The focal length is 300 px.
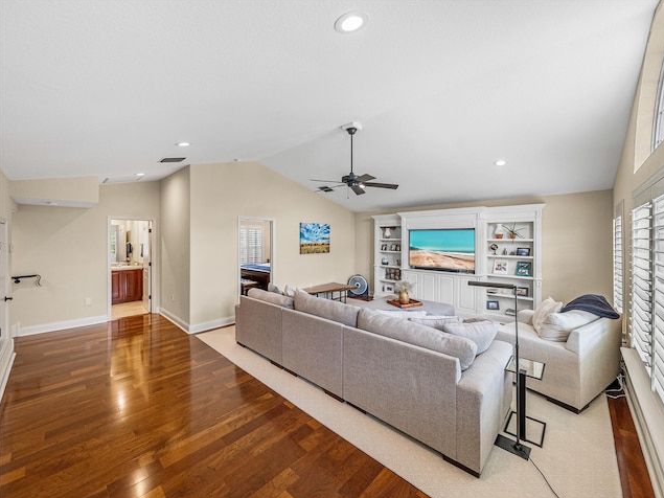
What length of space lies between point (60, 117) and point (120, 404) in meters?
2.41

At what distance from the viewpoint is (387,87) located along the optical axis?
255 cm

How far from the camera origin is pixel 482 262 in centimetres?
558

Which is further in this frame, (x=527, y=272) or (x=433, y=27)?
(x=527, y=272)

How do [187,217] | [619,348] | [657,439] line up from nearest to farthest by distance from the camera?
[657,439]
[619,348]
[187,217]

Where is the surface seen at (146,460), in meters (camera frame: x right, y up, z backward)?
(-1.26, -1.45, -2.04)

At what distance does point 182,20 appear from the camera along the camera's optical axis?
1.34 metres

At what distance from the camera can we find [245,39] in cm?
156

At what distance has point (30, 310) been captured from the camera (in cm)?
463

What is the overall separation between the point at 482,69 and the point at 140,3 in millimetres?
2485

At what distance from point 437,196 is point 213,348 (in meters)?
4.77

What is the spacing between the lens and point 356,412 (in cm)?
260

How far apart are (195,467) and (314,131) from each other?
136 inches

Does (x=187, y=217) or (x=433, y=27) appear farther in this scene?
(x=187, y=217)

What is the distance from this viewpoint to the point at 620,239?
333 centimetres

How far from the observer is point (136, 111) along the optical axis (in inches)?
86.0

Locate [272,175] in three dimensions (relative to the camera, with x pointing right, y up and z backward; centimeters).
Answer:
(-118, 147, -595)

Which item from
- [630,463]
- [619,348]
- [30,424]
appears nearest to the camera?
[630,463]

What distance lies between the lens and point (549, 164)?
13.5ft

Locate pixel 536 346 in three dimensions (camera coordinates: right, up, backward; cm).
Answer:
(191, -91, -277)

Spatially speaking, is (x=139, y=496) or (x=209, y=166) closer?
(x=139, y=496)

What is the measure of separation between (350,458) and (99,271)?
17.6 feet

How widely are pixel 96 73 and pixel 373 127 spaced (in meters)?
2.93
